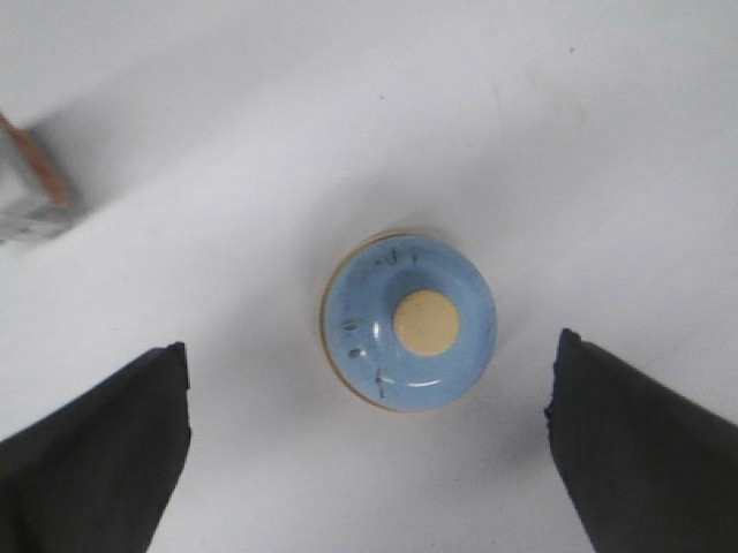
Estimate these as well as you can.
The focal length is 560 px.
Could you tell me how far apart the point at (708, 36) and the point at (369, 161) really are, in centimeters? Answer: Approx. 14.5 cm
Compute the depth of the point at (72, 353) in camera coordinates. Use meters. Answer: Approx. 0.195 m
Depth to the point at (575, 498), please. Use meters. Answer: Approx. 0.096 m
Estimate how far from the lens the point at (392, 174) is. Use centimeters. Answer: Approx. 21.0 cm
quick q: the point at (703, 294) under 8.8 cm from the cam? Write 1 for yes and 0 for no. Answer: 0
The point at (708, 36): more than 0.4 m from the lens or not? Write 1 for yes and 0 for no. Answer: 0
